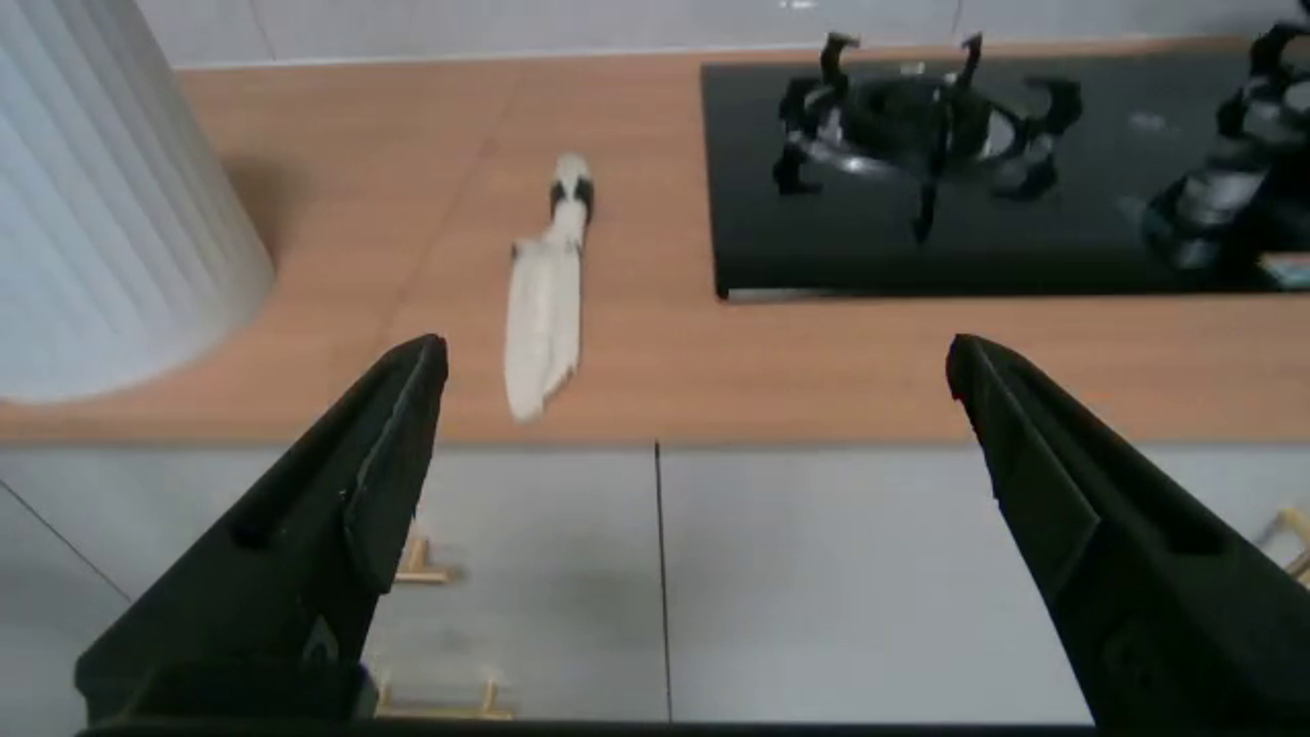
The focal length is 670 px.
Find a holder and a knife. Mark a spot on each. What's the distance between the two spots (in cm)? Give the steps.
Holder: pixel (103, 205), depth ≈ 31.4 cm
Knife: pixel (543, 318), depth ≈ 33.8 cm
Gap in the image plane ≈ 21.2 cm
Depth gap = 33.8 - 31.4 = 2.4 cm
Straight-line distance = √(gap in the image plane² + depth gap²) = √(21.2² + 2.4²) = 21.3 cm
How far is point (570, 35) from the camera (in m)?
0.753
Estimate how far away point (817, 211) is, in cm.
42.0
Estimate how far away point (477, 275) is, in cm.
38.7
